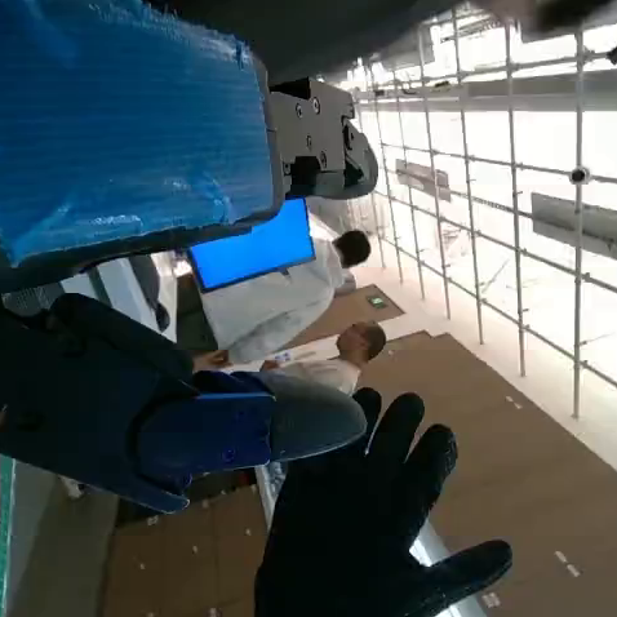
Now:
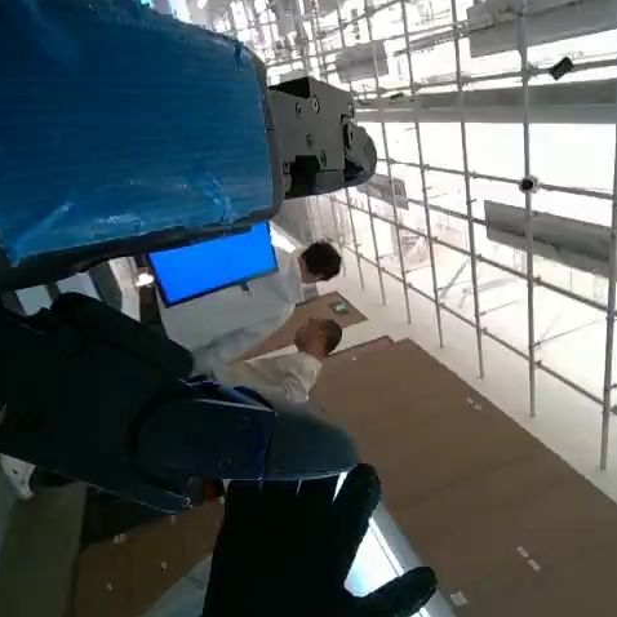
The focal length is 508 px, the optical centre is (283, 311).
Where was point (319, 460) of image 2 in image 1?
moved
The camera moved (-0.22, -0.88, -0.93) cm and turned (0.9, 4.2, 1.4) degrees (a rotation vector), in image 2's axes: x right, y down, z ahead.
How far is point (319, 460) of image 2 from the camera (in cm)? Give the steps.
In image 1: it moved, so can't triangulate
Depth ≈ 9.1 cm
